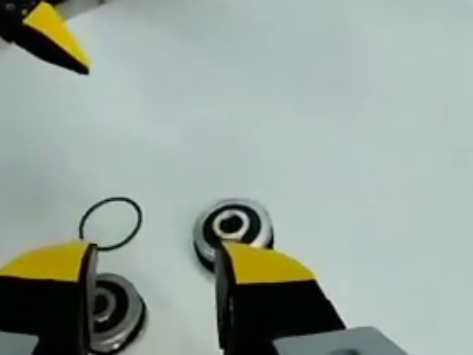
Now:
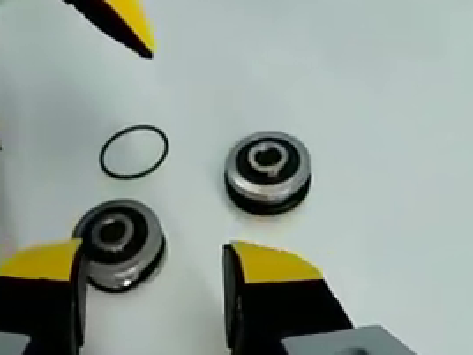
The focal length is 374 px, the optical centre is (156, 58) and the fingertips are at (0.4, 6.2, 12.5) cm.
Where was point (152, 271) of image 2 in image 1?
[137, 334]
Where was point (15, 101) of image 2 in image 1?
out of view
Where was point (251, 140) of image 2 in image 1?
[215, 208]
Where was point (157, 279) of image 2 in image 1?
[143, 341]
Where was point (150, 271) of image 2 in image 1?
[135, 334]
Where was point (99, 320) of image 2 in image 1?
out of view
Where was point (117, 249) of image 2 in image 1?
[103, 320]
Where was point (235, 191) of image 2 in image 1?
[205, 258]
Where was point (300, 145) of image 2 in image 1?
[261, 208]
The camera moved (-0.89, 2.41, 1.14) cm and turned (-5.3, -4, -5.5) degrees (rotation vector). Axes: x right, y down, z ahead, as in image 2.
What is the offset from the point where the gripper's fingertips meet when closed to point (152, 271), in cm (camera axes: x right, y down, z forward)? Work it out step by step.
In image 1: (137, 334)
Lens distortion: too large to triangulate
Depth by eye ≈ 14.5 cm
Right of the camera ≈ -0.2 cm
Down from the camera ≈ 9.3 cm
From the fingertips = (right, down, depth) - fingertips = (-0.2, 9.3, 14.5) - (0.4, 6.2, 12.5) = (-0.6, 3.1, 2.0) cm
Between the fingers? no
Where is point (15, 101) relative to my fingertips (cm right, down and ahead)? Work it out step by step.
In image 1: out of view, so can't triangulate
Depth by eye ≈ 29.2 cm
Right of the camera ≈ -11.7 cm
Down from the camera ≈ 3.5 cm
From the fingertips = (right, down, depth) - fingertips = (-11.7, 3.5, 29.2) - (0.4, 6.2, 12.5) = (-12.1, -2.7, 16.7) cm
Between the fingers? no
